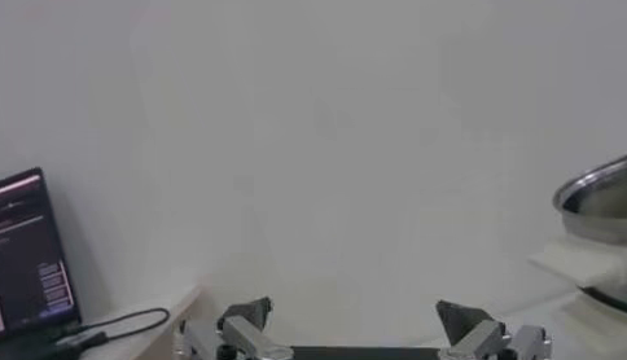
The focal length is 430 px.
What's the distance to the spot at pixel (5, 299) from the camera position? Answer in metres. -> About 0.698 metres.
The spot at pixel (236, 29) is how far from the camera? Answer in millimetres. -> About 671 millimetres.
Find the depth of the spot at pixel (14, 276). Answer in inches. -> About 27.5 inches.
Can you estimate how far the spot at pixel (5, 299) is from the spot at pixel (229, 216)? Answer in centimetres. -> About 38.3 centimetres.
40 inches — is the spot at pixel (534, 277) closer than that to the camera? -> Yes.
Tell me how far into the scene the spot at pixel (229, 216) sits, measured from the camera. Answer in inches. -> About 27.4 inches.
